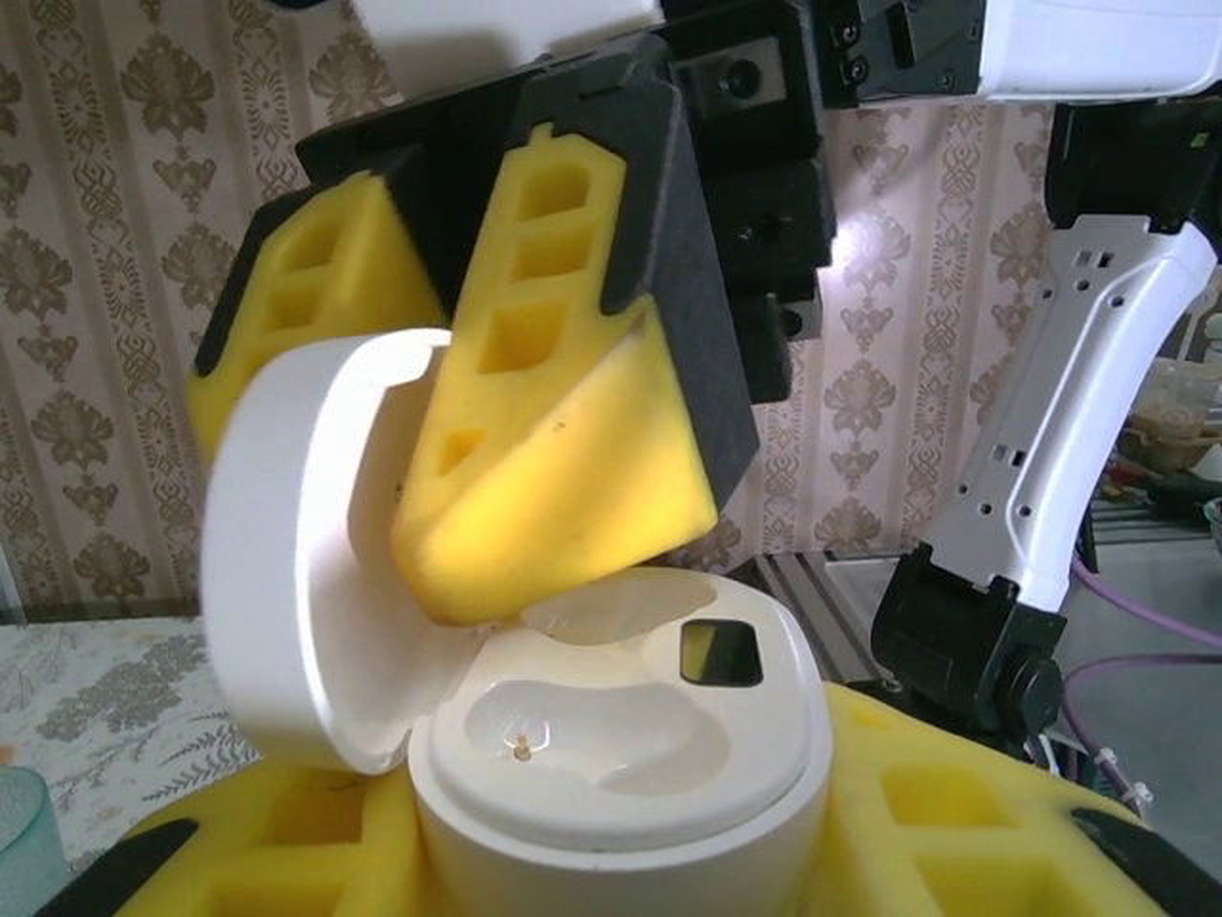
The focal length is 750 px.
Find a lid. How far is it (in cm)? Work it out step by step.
Position in the image: (329, 658)
Edges: (309, 346), (361, 773)
Size in the image = √((361 − 309)² + (773 − 346)²) = 430 px
Actual size ≈ 3.7 cm
Distance = focal length × actual size / size in the image = 750 × 3.7 / 430 = 6.5 cm
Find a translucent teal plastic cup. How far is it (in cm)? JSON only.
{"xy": [35, 839], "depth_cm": 31.5}
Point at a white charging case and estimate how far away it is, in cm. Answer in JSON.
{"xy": [592, 782], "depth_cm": 6.3}
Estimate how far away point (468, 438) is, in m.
0.08
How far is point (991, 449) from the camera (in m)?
0.38
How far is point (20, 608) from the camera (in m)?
0.69
